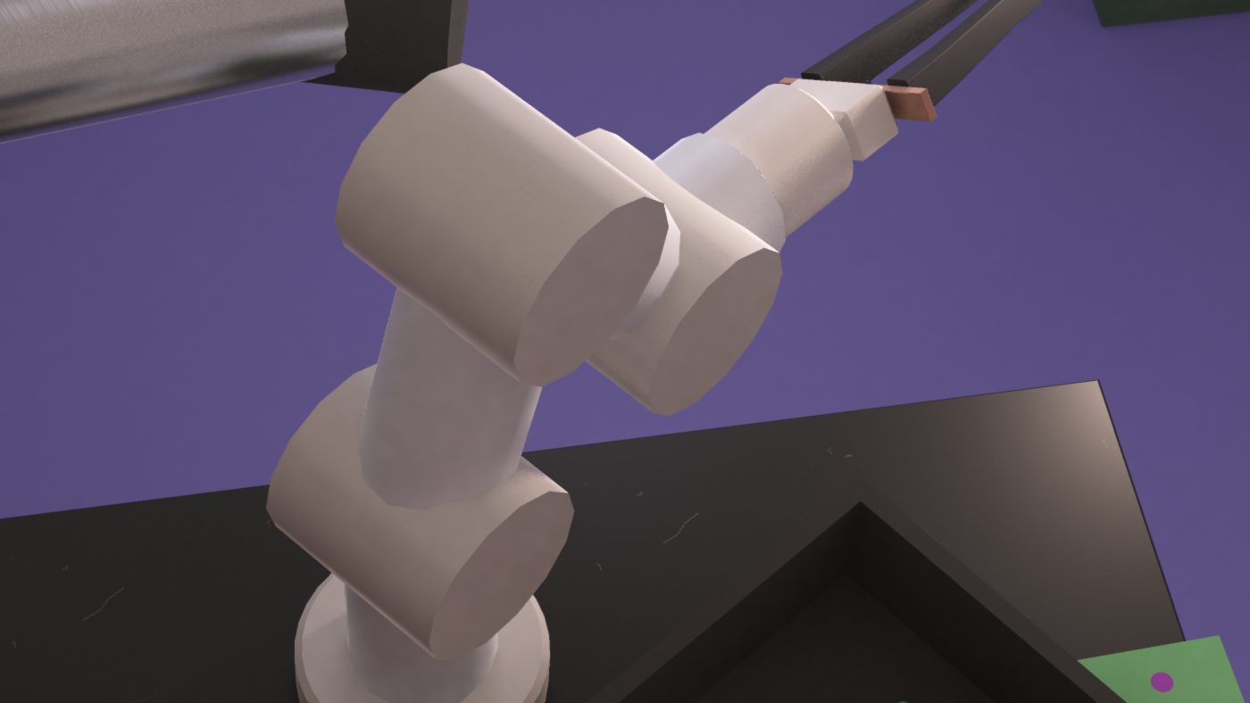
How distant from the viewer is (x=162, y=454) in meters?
2.43

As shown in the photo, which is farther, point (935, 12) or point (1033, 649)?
point (935, 12)

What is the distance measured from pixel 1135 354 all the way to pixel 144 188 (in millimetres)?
842

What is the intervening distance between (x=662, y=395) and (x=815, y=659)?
0.20 metres

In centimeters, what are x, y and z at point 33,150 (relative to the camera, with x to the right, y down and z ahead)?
(-50.3, -17.1, 260.4)

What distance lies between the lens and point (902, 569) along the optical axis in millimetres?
1597

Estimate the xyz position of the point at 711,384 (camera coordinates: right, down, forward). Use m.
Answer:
(0.043, 0.016, 1.542)

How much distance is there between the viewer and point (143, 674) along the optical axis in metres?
1.60

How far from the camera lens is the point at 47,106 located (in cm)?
138.1

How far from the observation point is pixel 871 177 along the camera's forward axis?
263.0cm

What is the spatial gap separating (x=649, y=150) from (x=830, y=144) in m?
1.09

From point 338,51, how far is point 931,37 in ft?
4.37

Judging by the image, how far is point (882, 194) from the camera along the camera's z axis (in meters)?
2.62

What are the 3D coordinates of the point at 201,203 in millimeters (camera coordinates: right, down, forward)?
(-357, -125, 2579)

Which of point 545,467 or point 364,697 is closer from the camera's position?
point 364,697

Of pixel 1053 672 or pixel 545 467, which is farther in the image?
pixel 545 467

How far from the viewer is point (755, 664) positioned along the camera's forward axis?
1.61m

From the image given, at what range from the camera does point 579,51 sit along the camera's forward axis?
269.8 centimetres

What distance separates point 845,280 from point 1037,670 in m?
1.04

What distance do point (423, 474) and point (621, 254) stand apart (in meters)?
0.15

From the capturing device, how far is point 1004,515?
66.09 inches
